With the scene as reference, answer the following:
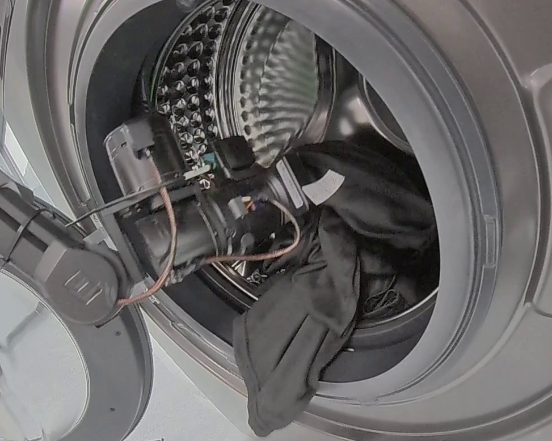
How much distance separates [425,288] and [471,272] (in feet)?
0.663

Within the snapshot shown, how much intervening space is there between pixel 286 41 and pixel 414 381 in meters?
0.443

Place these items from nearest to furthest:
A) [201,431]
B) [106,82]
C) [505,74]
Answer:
[505,74] < [106,82] < [201,431]

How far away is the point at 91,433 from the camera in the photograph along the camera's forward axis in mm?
309

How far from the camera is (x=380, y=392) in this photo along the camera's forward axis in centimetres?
17.2

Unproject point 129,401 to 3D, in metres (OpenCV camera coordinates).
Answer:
(-0.209, 0.237, 0.331)

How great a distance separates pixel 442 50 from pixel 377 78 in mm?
22

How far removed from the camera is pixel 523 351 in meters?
0.104

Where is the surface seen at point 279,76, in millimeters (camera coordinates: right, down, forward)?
(4, -215, 433)

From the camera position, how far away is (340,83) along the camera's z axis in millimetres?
369

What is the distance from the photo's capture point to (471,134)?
0.083m

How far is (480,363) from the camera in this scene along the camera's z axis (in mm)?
122

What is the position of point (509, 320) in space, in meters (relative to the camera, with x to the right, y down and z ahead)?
(0.104, 0.039, 0.102)

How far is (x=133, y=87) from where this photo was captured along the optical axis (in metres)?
0.223

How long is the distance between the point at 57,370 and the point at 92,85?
12.82 inches

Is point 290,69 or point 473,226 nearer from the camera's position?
point 473,226

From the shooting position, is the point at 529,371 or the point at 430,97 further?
the point at 529,371

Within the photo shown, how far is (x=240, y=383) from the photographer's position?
332mm

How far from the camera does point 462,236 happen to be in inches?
3.83

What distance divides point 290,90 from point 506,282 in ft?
1.320

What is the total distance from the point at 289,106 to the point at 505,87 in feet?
1.286

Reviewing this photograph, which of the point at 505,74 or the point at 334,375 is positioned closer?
the point at 505,74

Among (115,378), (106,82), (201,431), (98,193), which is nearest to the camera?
(106,82)
